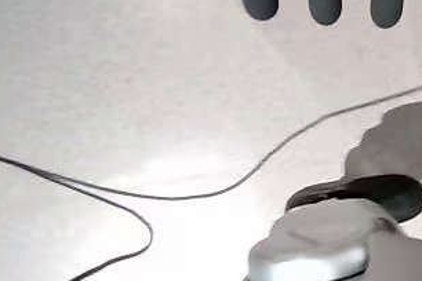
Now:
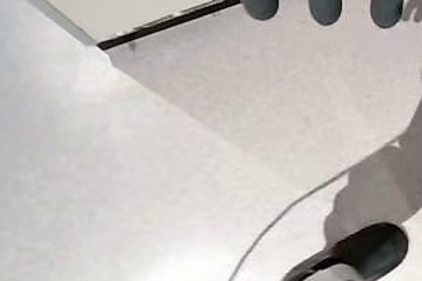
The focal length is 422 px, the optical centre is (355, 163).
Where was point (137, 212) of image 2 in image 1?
[171, 93]
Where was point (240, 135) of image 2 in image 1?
[289, 46]
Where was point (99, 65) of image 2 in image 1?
out of view
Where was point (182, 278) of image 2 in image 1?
[199, 169]
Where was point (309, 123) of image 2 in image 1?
[361, 54]
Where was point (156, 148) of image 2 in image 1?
[204, 34]
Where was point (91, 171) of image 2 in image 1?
[137, 39]
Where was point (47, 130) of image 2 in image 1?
out of view
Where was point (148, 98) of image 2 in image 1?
out of view
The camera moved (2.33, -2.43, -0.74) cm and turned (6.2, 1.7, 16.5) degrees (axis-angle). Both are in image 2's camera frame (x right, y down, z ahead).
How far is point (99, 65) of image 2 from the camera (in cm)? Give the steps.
In image 1: out of view, so can't triangulate
Depth ≈ 64.9 cm
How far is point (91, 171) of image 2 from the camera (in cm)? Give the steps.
In image 1: (137, 39)
Lens distortion: too large to triangulate
Depth ≈ 62.3 cm
